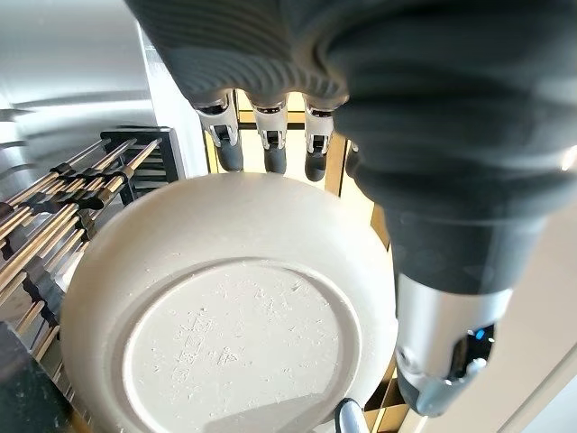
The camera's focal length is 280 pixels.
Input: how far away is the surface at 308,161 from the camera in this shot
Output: I'd say 18.2 cm.
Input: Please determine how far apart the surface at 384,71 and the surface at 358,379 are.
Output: 13.2 cm
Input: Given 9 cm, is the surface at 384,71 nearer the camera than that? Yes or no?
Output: Yes
